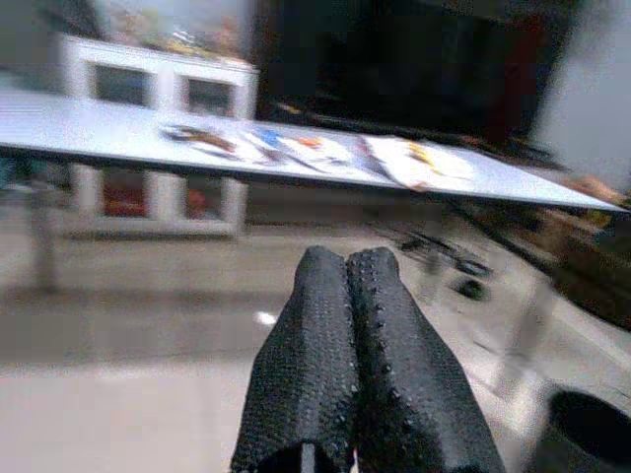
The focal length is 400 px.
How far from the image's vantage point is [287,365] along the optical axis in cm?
6.1

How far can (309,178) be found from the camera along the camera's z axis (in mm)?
812

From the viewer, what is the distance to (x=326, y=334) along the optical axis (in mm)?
65

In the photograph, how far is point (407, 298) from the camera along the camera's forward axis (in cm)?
7.8

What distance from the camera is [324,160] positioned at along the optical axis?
3.039 feet

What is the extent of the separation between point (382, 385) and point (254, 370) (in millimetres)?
21

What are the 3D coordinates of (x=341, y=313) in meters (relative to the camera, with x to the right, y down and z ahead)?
(0.004, 0.015, 0.071)

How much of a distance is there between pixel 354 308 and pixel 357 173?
0.840 meters

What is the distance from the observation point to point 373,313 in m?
0.071

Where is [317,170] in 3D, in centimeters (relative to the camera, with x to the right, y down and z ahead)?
(0.3, -13.4, 86.8)

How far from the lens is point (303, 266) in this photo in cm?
8.8

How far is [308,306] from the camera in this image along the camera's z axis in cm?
7.0

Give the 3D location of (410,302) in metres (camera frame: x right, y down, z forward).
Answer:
(0.018, 0.013, 0.076)

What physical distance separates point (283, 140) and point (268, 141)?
0.150ft

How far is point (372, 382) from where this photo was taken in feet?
0.200

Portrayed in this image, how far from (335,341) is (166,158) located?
0.788m

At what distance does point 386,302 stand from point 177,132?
0.961 metres

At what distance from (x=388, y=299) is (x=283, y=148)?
858mm
